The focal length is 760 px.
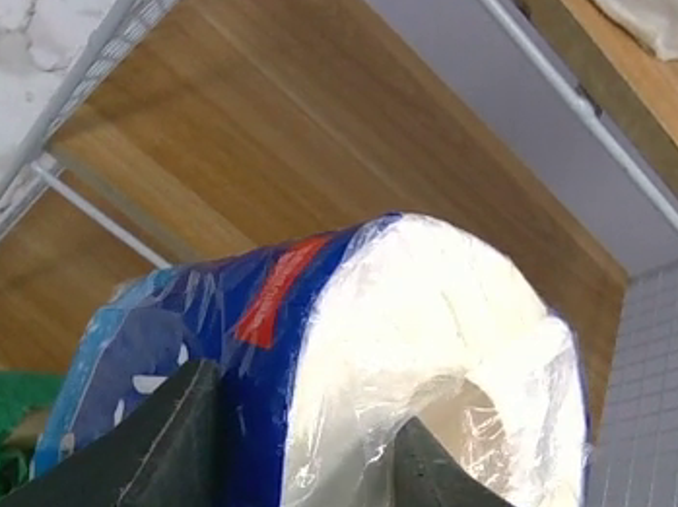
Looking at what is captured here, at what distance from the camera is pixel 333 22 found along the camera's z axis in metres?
0.38

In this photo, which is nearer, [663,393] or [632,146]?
[632,146]

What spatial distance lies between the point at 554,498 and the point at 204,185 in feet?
0.62

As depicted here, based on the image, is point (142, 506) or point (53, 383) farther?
point (53, 383)

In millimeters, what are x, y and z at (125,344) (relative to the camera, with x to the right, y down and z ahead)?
(-46, 20, 164)

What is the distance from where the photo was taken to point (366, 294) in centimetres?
13.1

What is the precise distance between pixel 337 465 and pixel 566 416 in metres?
0.06

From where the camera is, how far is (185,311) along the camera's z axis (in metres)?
0.15

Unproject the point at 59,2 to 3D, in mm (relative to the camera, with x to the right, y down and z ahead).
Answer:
(-209, -186, 589)

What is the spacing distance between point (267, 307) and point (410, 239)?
29mm

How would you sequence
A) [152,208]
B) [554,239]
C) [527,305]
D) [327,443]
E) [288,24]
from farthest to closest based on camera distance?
[554,239] > [288,24] > [152,208] > [527,305] > [327,443]

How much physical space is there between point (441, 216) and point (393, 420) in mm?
251

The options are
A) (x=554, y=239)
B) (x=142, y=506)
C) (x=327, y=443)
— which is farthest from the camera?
(x=554, y=239)

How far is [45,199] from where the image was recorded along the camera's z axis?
51.3 centimetres

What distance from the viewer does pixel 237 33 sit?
338mm

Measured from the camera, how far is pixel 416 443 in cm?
12.0

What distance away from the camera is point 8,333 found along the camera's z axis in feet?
1.53

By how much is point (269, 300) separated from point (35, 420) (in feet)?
0.85

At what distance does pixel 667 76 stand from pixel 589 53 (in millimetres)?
30

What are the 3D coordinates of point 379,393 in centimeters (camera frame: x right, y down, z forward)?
(0.7, 2.4, 13.1)

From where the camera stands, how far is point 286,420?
4.73 inches

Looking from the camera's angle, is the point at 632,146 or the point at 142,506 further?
the point at 632,146

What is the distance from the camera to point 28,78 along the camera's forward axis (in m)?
0.55
